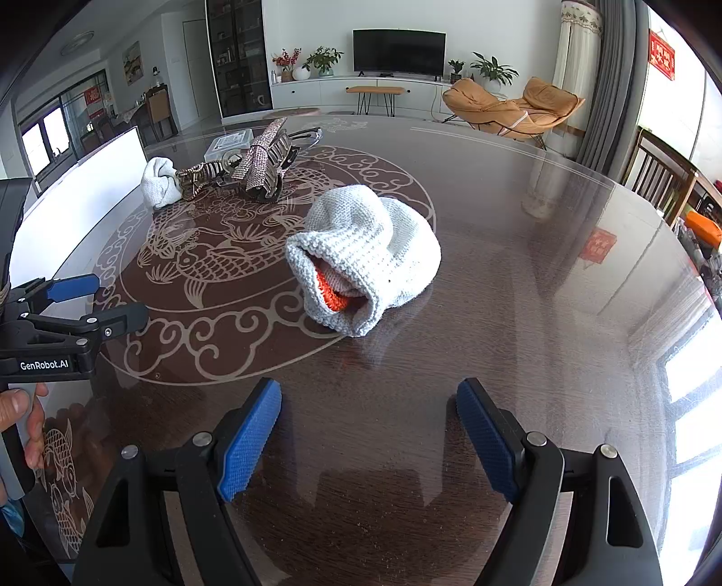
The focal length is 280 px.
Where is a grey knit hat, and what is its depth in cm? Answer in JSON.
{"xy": [366, 262], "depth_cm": 11.4}
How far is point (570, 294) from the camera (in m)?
0.159
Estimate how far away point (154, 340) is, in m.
0.140
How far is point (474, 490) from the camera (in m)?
0.093
